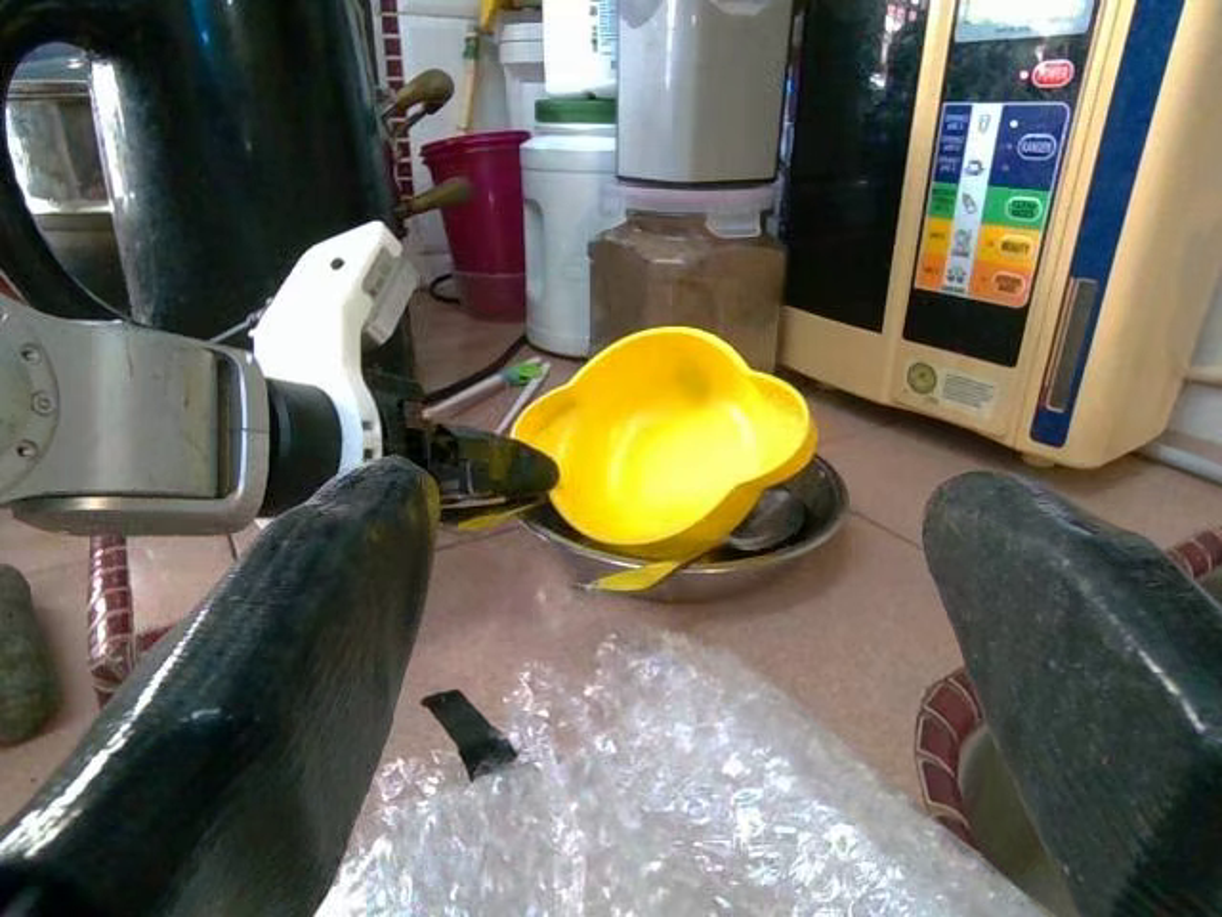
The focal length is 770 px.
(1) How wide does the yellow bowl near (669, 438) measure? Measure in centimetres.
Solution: 10.8
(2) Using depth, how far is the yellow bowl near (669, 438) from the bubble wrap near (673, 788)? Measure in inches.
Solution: 7.5
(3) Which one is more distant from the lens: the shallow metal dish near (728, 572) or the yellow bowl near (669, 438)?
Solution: yellow bowl
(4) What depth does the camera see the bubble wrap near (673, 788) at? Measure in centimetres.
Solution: 20.1
